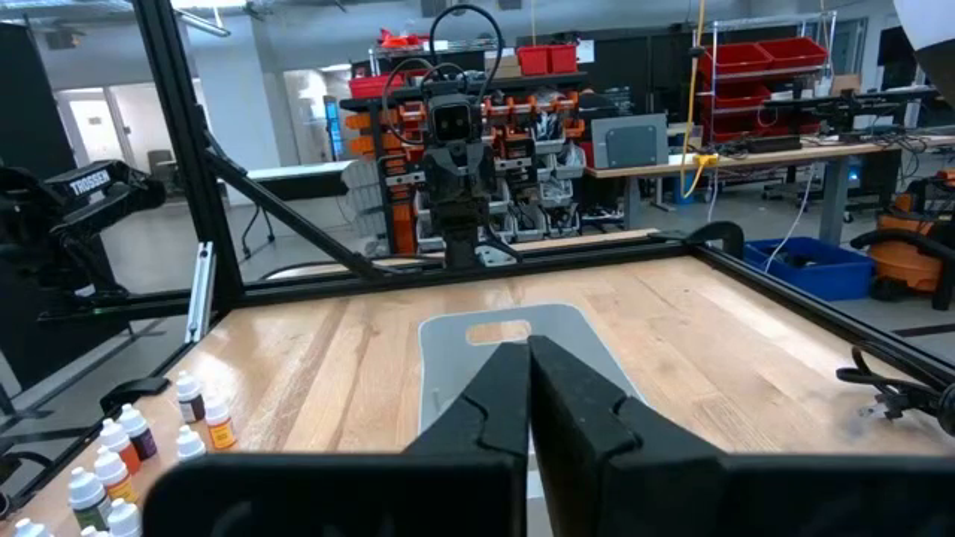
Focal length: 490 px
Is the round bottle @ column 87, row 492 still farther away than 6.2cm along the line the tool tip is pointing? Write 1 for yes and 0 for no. 1
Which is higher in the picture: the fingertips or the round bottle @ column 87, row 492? The fingertips.
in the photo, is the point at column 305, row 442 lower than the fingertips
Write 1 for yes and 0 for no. 1.
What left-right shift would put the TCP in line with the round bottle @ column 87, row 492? 27.4cm left.
